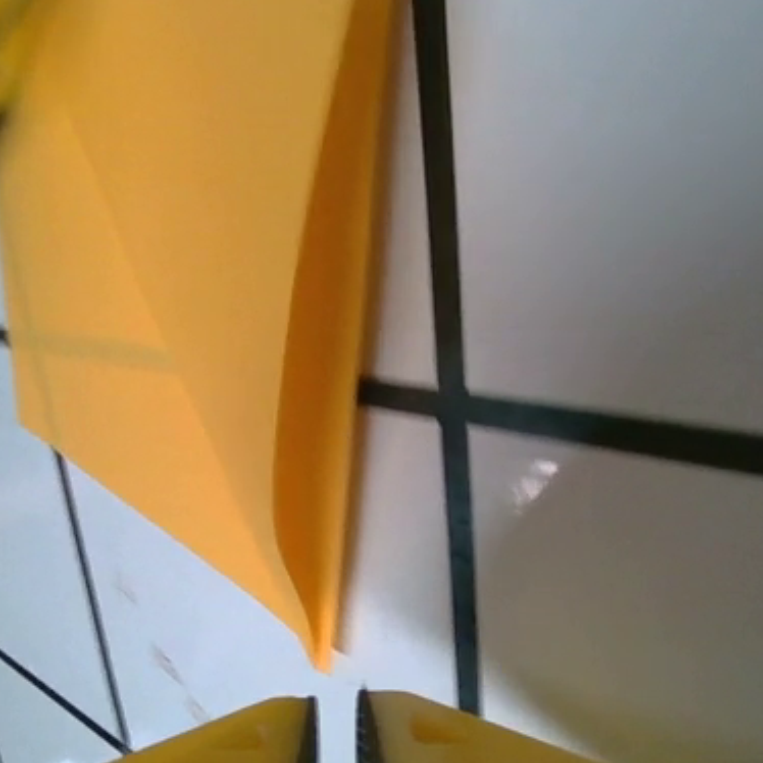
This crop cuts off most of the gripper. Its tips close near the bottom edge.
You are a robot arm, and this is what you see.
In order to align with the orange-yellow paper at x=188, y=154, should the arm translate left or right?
left

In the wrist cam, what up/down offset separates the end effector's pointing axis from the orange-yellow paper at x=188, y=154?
2.3 inches up

